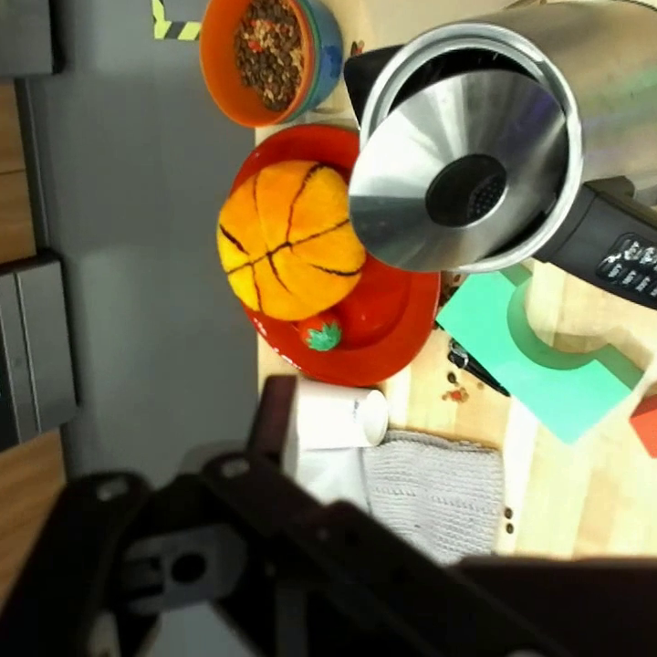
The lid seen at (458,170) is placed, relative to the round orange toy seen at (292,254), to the right in this shot.
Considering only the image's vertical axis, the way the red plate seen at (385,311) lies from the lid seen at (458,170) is down.
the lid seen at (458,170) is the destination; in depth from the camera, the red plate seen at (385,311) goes closer
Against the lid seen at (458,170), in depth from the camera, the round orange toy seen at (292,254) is farther.
